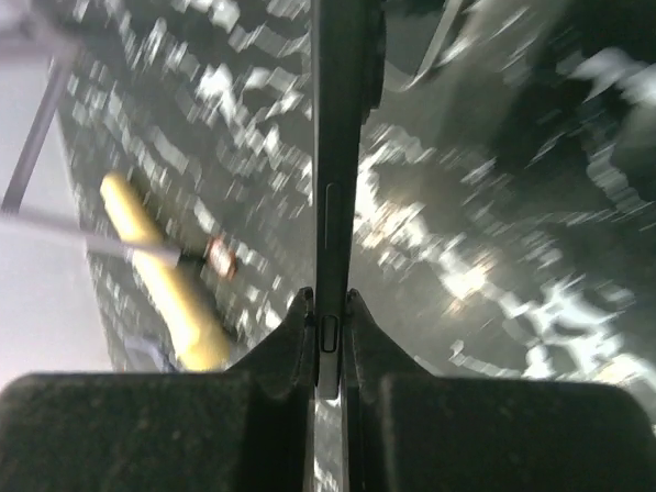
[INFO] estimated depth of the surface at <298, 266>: 308 mm
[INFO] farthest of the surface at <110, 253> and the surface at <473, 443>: the surface at <110, 253>
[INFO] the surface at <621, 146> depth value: 144 mm
